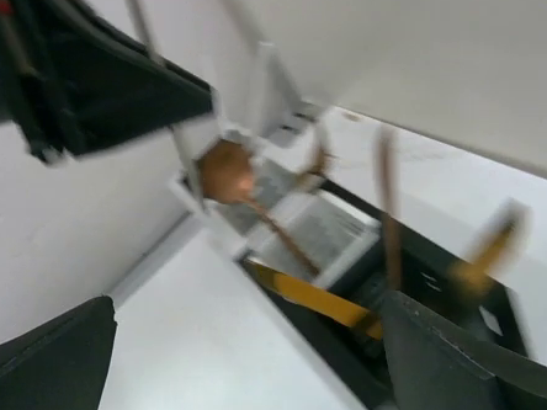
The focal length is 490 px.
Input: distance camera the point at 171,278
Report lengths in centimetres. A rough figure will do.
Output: 65
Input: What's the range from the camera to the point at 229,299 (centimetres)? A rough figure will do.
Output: 57
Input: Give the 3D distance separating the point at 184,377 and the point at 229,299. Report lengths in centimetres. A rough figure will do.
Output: 10
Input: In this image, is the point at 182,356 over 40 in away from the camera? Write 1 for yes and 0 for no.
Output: 0
